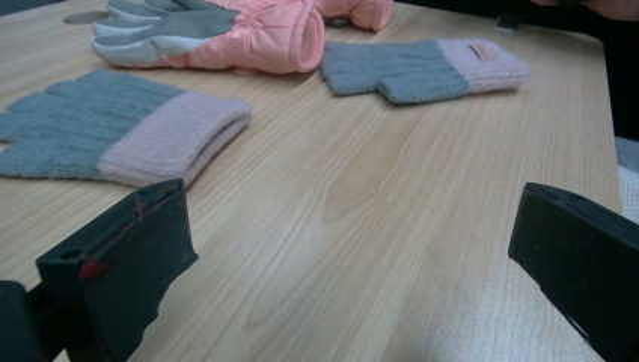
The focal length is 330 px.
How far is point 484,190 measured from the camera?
17.5 cm

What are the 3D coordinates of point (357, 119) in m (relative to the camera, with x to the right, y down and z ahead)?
(0.026, -0.042, 0.224)

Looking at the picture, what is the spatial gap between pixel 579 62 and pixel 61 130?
1.374ft

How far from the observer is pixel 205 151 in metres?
0.179

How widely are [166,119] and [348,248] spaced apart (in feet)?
0.425

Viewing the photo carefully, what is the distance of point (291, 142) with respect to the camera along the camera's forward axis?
20.4cm

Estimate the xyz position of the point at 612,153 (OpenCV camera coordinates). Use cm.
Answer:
(18.0, -1.7, 20.0)

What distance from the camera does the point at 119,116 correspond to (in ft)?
0.678

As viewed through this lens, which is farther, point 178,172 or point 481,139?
point 481,139

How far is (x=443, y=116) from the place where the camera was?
22.8 centimetres

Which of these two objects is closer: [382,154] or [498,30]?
[382,154]

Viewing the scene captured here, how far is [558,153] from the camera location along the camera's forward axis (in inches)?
7.85

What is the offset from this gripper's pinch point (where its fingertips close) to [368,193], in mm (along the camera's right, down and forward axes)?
(16, -1, 59)

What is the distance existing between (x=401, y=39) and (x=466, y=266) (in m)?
0.266

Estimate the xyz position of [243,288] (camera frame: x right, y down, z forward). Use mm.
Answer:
(-31, 44, 132)

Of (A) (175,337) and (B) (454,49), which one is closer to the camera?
(A) (175,337)

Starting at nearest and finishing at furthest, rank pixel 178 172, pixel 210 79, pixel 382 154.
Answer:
1. pixel 178 172
2. pixel 382 154
3. pixel 210 79

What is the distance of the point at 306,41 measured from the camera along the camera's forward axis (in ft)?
0.875

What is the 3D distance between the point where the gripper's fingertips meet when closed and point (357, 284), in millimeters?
41

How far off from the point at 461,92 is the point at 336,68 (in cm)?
9.8

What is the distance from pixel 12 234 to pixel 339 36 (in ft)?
0.997

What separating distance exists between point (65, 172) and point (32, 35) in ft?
0.872

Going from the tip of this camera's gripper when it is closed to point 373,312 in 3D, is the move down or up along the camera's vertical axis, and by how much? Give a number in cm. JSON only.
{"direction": "down", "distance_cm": 4.3}

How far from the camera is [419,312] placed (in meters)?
0.126

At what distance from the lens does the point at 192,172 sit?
0.170 meters

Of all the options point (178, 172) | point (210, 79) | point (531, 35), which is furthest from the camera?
point (531, 35)

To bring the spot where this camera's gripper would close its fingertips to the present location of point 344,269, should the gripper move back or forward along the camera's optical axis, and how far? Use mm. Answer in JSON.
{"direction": "forward", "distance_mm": 26}
